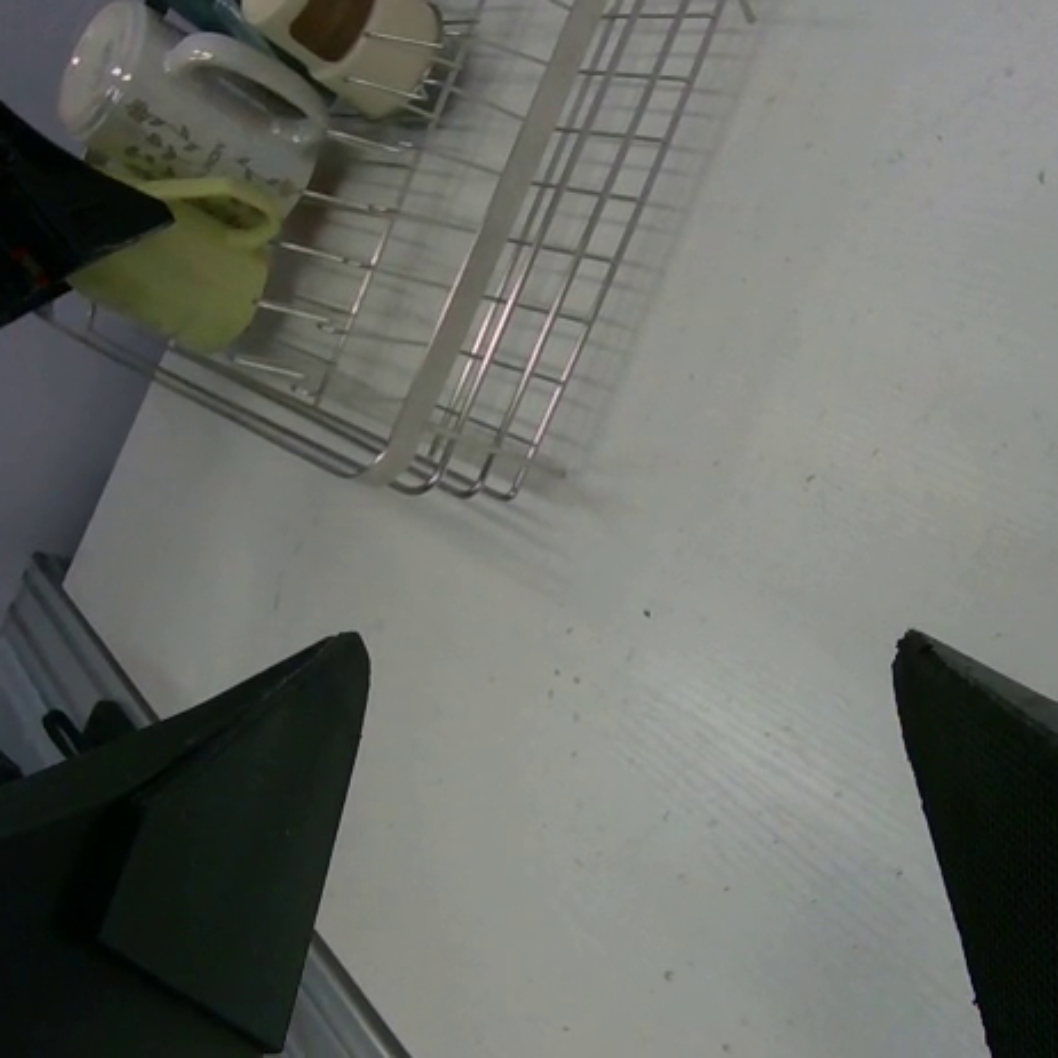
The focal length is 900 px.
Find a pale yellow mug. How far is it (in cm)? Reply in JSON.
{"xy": [191, 280], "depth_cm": 52.9}
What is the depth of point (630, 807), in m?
0.366
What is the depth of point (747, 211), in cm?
39.6
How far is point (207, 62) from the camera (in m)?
0.476
